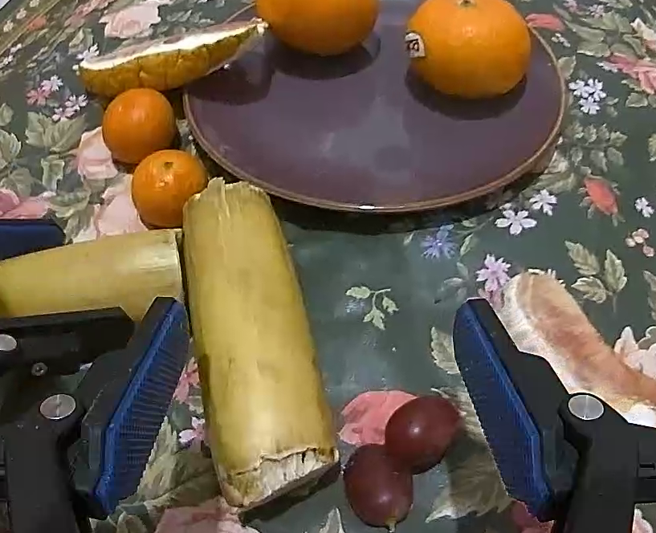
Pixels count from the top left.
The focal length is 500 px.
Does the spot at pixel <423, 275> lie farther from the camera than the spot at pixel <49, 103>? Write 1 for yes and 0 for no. 0
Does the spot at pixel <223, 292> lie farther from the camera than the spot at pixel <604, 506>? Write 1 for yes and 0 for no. 1
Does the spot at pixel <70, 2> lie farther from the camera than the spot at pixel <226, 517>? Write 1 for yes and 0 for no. 1
